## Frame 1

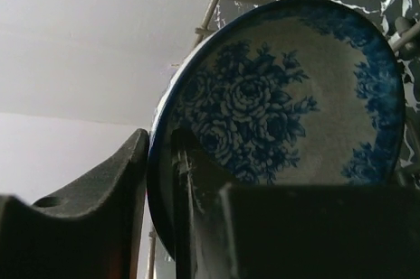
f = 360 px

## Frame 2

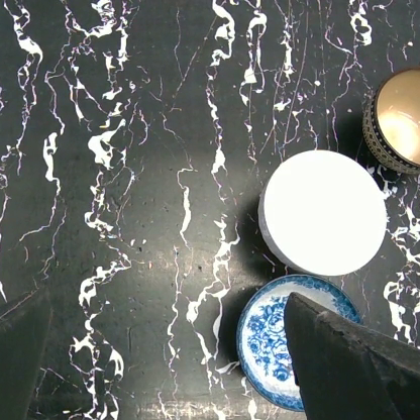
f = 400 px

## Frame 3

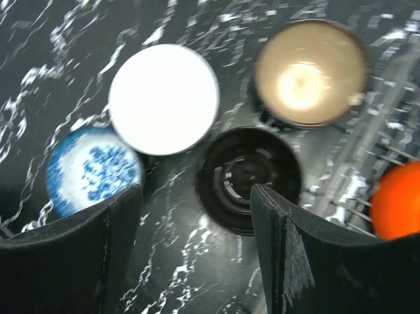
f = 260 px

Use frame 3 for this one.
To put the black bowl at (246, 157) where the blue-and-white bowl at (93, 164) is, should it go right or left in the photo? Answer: left
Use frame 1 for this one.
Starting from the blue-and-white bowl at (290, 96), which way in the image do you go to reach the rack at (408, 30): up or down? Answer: up
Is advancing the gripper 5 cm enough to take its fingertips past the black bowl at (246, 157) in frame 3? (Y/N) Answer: N.
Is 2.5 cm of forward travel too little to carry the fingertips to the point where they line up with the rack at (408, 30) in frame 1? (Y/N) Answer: Y.
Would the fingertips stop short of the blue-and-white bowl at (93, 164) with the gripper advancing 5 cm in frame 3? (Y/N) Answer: Y.
